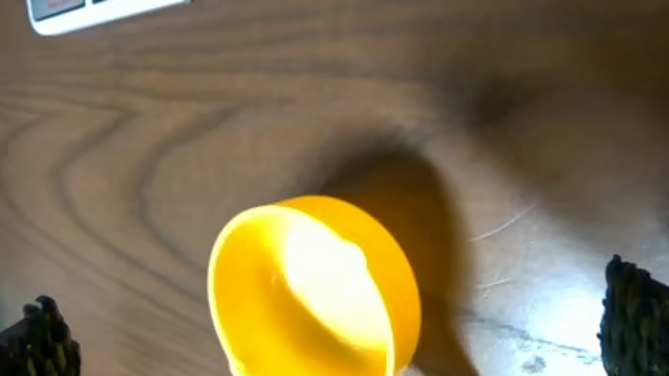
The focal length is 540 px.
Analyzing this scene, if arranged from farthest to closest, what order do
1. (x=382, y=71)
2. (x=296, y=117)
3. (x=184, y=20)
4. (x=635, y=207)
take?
(x=184, y=20), (x=296, y=117), (x=382, y=71), (x=635, y=207)

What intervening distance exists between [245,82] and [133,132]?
8.7 centimetres

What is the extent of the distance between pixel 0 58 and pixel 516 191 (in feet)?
1.267

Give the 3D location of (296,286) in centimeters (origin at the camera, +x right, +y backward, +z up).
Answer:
(-1.3, -17.9, -3.2)

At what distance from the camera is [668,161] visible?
11.6 cm

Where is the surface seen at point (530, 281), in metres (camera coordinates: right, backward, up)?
(0.049, -0.138, -0.023)

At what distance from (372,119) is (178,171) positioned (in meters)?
0.109

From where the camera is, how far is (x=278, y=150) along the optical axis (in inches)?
7.61

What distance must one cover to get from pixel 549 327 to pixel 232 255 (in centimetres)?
9.1

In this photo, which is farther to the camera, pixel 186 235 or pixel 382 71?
pixel 186 235

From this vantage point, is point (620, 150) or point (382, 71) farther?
point (382, 71)

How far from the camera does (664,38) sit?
0.373 feet

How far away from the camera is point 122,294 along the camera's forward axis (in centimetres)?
27.9

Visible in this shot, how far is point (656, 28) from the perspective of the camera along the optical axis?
114 millimetres

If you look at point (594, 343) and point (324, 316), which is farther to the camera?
point (324, 316)

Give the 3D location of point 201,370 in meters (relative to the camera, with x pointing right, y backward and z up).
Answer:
(-0.058, -0.237, -0.079)

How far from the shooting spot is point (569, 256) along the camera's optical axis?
0.131 metres

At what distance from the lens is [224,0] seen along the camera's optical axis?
0.206 meters

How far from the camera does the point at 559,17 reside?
127 mm

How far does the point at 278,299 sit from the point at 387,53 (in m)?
0.087

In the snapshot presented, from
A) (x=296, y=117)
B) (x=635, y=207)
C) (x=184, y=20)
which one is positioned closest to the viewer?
(x=635, y=207)

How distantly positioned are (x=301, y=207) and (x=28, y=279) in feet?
0.999

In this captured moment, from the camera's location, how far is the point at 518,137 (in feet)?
0.447
